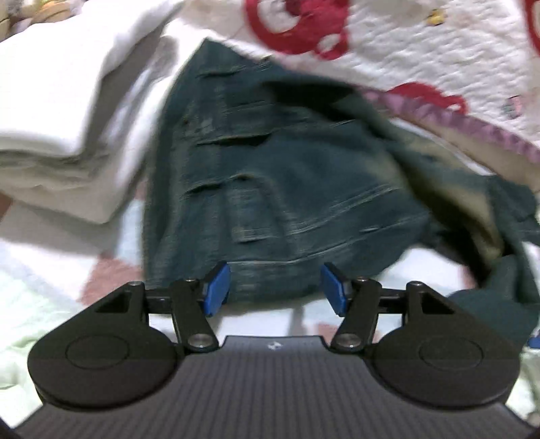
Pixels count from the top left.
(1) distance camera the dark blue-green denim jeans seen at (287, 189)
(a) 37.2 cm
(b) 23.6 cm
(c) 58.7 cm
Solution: b
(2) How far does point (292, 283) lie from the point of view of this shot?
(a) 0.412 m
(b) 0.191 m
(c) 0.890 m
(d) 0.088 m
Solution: b
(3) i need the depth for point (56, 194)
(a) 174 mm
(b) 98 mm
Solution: a
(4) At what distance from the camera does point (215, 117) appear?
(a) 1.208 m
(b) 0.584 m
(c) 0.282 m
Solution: c
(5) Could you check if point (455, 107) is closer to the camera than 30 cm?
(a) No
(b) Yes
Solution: a
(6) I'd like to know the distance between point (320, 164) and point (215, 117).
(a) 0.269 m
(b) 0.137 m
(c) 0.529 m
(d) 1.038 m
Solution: b
